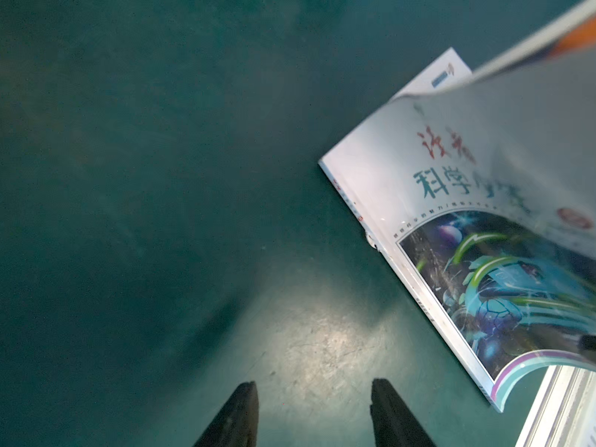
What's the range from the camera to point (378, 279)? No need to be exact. ~0.18 meters
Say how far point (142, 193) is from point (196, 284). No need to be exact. ~0.05 meters
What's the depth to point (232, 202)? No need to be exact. ~0.15 meters
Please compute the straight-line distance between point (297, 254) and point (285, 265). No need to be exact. ~0.01 meters
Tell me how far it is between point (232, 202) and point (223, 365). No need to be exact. ~0.09 meters
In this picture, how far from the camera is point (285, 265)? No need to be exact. ~0.16 meters
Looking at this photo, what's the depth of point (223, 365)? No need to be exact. ~0.14 meters
